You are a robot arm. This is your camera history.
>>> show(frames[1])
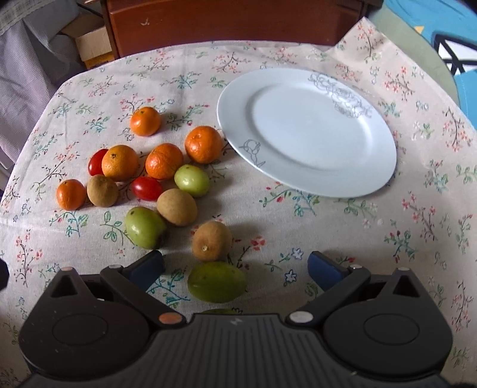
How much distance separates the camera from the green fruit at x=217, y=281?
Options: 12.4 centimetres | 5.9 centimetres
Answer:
12.4 centimetres
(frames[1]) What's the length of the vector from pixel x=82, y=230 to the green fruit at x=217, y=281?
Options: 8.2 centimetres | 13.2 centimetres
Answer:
13.2 centimetres
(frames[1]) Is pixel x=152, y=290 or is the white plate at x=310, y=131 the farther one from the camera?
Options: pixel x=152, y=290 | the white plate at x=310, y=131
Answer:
the white plate at x=310, y=131
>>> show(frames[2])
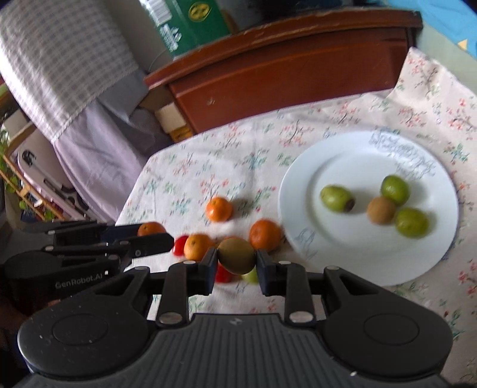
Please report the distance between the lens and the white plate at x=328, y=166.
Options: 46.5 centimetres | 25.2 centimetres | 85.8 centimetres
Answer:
25.2 centimetres
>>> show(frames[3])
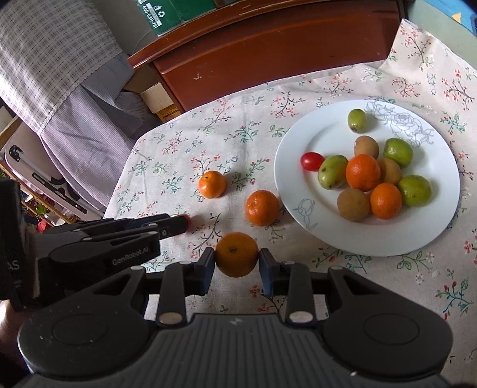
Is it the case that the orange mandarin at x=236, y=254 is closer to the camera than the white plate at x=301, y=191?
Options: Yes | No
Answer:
Yes
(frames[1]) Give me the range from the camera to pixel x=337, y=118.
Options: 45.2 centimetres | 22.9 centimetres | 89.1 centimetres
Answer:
22.9 centimetres
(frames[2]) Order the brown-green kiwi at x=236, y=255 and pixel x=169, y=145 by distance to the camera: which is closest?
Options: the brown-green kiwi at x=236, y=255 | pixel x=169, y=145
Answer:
the brown-green kiwi at x=236, y=255
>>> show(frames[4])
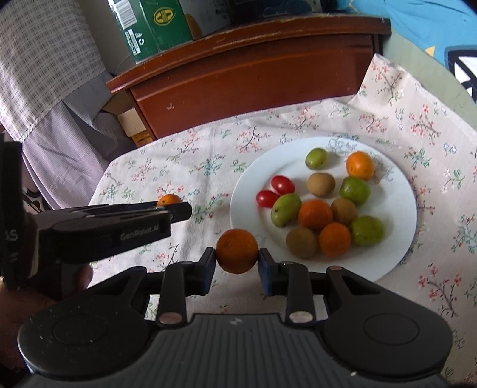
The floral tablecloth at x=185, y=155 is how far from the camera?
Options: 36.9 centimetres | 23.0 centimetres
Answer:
36.9 centimetres
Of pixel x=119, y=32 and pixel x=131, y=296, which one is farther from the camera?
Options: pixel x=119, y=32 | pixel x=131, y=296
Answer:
pixel x=119, y=32
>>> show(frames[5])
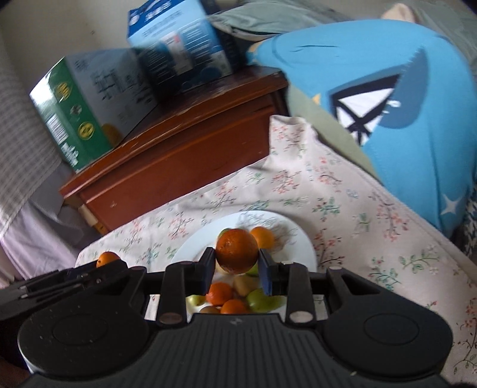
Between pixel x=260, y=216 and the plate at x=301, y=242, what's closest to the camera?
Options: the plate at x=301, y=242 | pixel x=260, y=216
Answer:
the plate at x=301, y=242
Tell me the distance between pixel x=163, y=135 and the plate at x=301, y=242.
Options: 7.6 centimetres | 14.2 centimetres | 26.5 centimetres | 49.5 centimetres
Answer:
26.5 centimetres
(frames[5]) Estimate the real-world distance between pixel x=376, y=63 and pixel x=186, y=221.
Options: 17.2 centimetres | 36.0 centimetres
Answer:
36.0 centimetres
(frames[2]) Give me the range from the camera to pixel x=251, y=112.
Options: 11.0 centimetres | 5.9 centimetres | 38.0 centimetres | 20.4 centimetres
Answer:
38.0 centimetres
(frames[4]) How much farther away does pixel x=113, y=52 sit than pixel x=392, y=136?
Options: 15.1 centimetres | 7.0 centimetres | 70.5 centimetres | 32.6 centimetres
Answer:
32.6 centimetres
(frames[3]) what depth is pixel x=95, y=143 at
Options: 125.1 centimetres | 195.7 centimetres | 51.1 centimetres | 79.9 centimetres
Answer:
51.1 centimetres
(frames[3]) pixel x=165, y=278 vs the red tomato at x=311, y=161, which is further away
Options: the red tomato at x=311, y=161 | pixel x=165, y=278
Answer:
the red tomato at x=311, y=161
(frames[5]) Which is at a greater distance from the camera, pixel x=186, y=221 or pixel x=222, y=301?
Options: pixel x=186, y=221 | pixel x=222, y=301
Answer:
pixel x=186, y=221
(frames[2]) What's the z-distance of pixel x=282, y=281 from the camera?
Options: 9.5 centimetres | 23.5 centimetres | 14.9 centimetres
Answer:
9.5 centimetres
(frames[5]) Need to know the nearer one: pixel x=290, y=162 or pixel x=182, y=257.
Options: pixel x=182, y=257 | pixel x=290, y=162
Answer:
pixel x=182, y=257
